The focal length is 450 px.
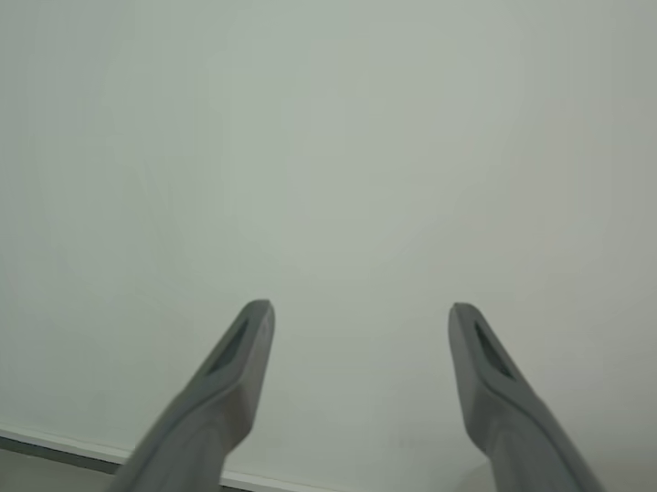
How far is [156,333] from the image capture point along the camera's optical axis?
70.7 centimetres

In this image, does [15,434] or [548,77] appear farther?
[15,434]

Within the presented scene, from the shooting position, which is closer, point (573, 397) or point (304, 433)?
point (573, 397)

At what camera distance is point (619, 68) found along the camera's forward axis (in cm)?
40.1

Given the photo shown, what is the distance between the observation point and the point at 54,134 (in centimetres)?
63.2

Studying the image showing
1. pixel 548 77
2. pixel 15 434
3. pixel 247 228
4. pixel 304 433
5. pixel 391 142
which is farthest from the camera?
pixel 15 434

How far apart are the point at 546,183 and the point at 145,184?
0.50 m

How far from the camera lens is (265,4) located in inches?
19.16

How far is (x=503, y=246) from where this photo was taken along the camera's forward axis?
49.2cm

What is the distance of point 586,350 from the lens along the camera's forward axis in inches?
19.73

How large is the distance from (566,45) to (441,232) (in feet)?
0.72

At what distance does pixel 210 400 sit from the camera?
0.08 meters

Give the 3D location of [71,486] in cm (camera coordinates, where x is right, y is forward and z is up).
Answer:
(-51.7, 86.3, -48.0)

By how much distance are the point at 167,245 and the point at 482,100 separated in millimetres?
450

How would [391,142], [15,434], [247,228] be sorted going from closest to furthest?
[391,142], [247,228], [15,434]

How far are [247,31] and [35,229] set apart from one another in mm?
465

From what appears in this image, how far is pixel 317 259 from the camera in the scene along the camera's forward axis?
22.57 inches

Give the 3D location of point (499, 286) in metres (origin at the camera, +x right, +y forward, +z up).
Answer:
(0.200, 0.509, -0.047)

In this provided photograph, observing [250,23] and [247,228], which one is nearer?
[250,23]

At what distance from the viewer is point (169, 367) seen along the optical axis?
2.383 feet

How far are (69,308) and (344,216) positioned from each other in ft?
1.66

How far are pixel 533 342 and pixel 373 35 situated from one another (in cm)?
39.6

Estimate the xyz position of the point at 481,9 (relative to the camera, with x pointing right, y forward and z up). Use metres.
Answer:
(0.143, 0.424, 0.224)
